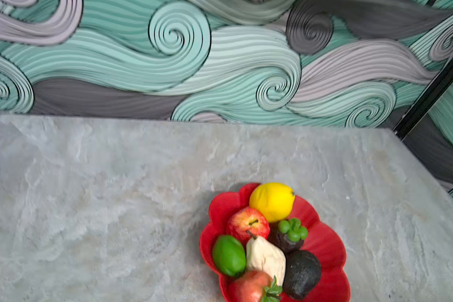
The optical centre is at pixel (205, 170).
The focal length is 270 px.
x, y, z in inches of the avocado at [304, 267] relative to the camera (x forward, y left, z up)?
(16.7, -6.4, -5.1)
